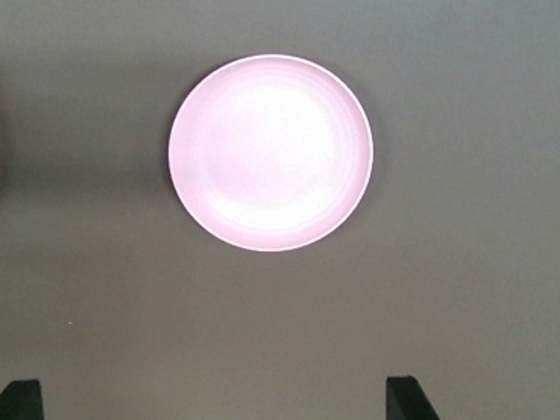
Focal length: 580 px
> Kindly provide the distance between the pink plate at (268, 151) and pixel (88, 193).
190 mm.
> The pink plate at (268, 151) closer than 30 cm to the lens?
No.
